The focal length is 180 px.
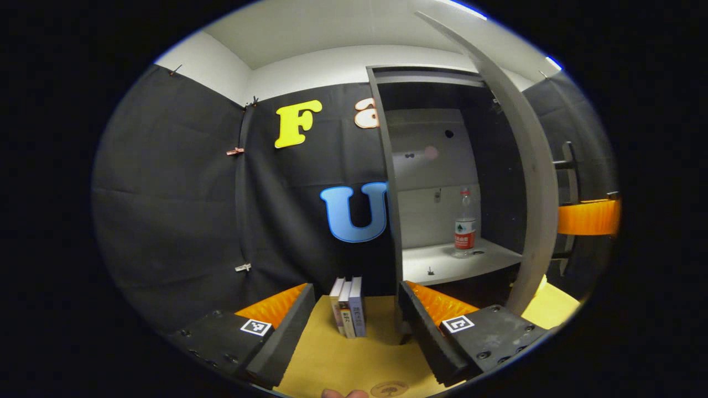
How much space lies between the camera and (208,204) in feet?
2.093

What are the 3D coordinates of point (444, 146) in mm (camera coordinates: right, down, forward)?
(367, -246, 598)

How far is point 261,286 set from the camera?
85.5 centimetres

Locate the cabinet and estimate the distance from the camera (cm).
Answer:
(442, 166), 60.1 cm

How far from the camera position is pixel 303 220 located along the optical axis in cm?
84.1

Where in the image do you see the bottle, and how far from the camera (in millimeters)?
[465,223], 426 millimeters

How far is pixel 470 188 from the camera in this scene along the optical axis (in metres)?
0.573

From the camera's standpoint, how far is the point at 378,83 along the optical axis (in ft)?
1.213

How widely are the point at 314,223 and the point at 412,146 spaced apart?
585 millimetres

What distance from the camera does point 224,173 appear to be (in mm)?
754

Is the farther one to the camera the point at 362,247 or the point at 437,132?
the point at 362,247

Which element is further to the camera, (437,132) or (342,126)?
(342,126)

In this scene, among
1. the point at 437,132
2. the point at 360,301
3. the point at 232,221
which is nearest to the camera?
the point at 360,301

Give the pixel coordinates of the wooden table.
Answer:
(343,360)

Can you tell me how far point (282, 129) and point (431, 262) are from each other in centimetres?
99.3

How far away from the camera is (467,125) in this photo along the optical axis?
1.826 ft

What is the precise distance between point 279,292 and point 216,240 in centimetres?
50.7

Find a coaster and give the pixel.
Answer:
(388, 389)

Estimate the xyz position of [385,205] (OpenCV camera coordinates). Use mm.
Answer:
(151, 22, 789)

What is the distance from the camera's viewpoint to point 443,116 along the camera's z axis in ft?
1.950

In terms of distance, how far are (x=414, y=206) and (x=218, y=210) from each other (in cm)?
89.0
